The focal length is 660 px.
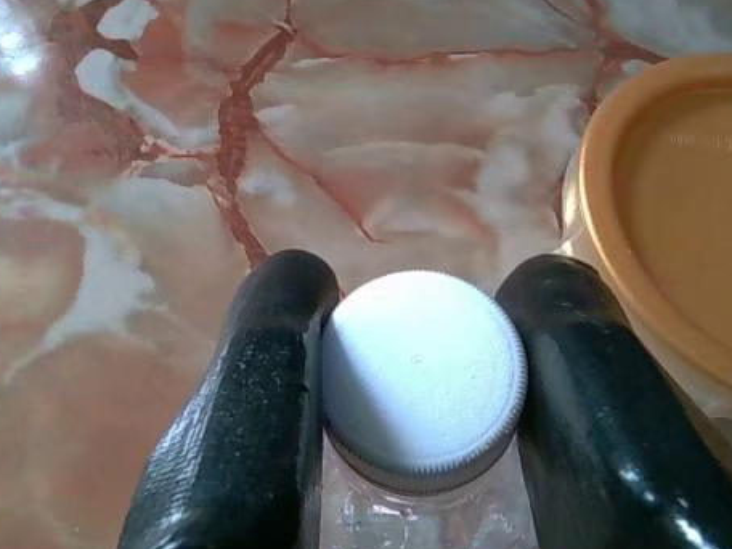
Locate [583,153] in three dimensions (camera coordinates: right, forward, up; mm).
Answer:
(64, 192, 36)

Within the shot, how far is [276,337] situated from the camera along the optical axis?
7.6 cm

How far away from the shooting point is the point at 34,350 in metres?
0.212

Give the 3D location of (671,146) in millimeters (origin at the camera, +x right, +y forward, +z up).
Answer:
(96, 204, 40)

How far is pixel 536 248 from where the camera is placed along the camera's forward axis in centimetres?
24.2

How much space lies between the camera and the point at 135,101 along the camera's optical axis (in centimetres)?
26.2

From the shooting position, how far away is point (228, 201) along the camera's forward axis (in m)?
0.243

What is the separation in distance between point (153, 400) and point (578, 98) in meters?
0.210

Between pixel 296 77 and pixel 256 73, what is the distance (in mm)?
17

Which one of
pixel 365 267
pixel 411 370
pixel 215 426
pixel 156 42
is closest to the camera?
pixel 215 426

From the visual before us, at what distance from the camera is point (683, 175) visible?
200mm

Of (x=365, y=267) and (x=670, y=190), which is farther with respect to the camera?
(x=365, y=267)

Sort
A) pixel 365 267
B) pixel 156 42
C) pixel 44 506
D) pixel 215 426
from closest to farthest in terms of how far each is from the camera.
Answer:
pixel 215 426
pixel 44 506
pixel 365 267
pixel 156 42

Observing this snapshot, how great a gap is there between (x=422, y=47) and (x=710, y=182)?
5.48 inches

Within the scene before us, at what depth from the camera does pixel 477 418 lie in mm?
81

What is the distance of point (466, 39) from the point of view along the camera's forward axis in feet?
0.957

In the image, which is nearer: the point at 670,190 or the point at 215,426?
the point at 215,426

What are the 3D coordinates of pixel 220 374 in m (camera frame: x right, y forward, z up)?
(-0.016, 0.070, -0.011)

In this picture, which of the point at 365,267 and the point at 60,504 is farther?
the point at 365,267

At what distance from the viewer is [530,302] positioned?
91mm

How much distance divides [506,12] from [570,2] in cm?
3.4

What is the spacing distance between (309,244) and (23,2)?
177 millimetres

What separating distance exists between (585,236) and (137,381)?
0.144 m
